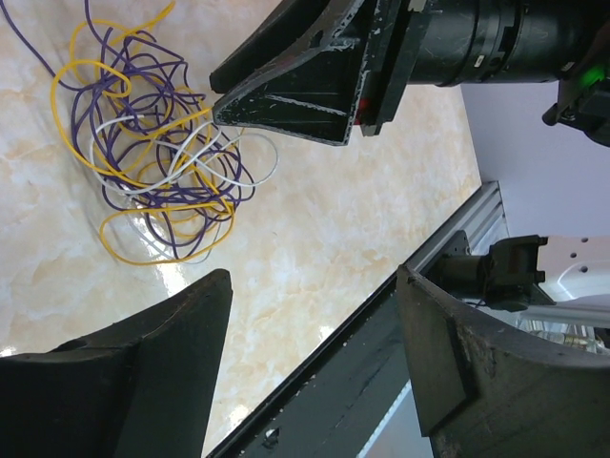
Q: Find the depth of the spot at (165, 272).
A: 27 centimeters, roughly.
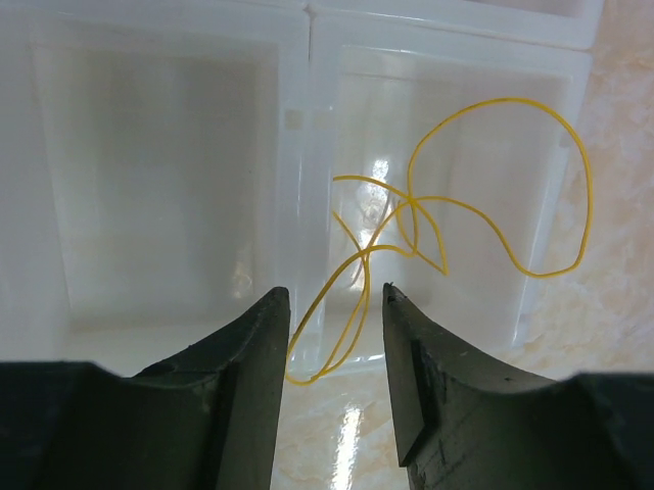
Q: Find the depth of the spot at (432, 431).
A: 7 centimeters, roughly.
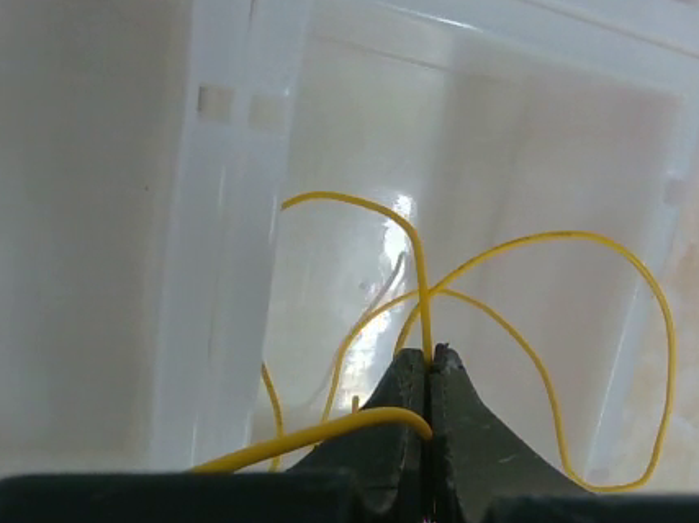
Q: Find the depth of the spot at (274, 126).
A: 13 centimeters, roughly.
